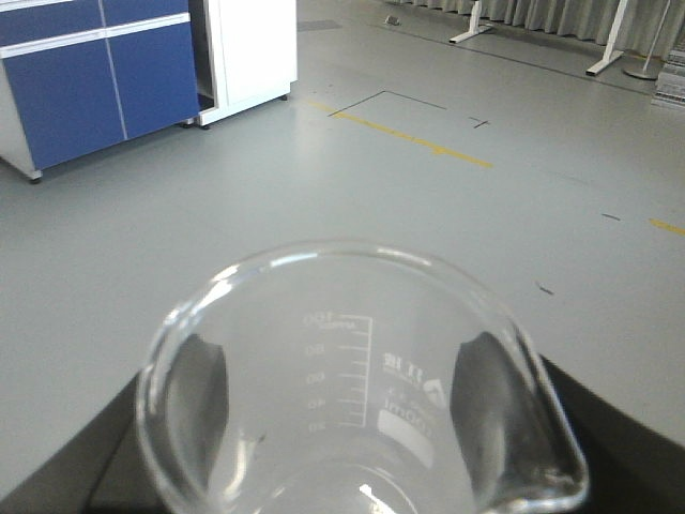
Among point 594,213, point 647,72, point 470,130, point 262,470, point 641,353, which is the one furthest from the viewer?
point 647,72

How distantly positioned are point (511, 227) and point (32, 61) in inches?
71.50

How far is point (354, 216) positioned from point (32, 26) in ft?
4.231

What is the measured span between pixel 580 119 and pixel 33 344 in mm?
2766

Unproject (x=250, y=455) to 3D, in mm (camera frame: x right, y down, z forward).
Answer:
(-27, 63, 158)

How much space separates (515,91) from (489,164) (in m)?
1.044

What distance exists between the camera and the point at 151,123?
2343 mm

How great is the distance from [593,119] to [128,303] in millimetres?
2570

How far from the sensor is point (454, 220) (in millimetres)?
2041

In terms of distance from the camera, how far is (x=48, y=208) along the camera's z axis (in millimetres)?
1969

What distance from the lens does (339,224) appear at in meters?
1.983

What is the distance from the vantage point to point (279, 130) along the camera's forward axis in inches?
103.75

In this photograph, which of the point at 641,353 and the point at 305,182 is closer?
the point at 641,353

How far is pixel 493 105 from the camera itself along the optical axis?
3.043 metres

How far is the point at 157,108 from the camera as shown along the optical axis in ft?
7.667

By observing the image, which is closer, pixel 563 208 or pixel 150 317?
pixel 150 317

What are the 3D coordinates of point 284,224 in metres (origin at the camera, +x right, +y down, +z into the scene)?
(-0.213, -0.060, 1.964)

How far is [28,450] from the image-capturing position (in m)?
1.183

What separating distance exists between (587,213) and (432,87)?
57.17 inches

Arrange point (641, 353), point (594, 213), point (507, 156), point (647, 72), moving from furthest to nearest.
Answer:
point (647, 72), point (507, 156), point (594, 213), point (641, 353)

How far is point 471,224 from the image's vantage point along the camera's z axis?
2.026 metres

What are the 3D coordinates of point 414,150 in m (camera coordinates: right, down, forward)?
(0.347, -0.429, 2.528)

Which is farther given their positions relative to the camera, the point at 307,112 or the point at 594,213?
the point at 307,112
